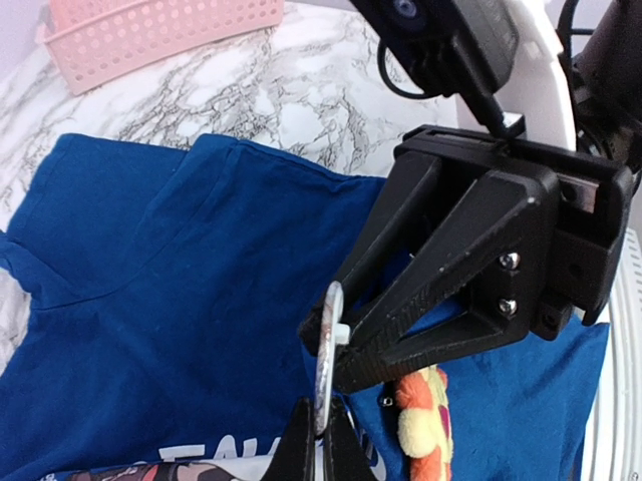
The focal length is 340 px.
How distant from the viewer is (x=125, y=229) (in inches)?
8.62

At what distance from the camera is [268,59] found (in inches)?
13.25

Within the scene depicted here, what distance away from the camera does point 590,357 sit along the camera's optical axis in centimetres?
20.6

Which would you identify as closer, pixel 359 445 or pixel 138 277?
pixel 359 445

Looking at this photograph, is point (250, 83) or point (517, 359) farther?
point (250, 83)

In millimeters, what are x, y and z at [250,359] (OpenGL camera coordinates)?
(-40, -73, -189)

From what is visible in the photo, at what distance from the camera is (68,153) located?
0.25m

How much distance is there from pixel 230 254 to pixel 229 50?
258mm

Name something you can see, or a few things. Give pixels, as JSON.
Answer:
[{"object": "clear disc", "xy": [325, 350]}]

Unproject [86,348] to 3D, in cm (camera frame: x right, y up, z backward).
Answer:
(-14.8, -7.2, -17.6)

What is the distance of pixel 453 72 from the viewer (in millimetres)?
84

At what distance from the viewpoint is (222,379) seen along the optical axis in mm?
180

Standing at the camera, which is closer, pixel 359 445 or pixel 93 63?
pixel 359 445

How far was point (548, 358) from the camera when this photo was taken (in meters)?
0.20

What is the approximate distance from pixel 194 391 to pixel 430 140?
17.8 centimetres

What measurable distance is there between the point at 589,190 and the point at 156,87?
361 millimetres

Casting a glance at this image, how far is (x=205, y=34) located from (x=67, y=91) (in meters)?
0.18

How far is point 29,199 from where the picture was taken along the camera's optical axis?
0.22 metres
